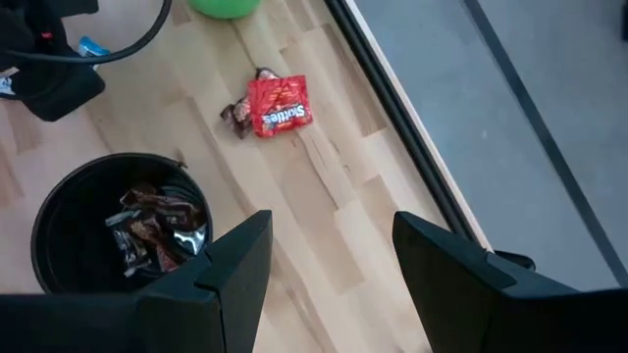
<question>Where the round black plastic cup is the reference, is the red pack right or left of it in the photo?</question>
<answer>right</answer>
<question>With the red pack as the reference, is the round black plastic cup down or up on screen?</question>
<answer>down</answer>
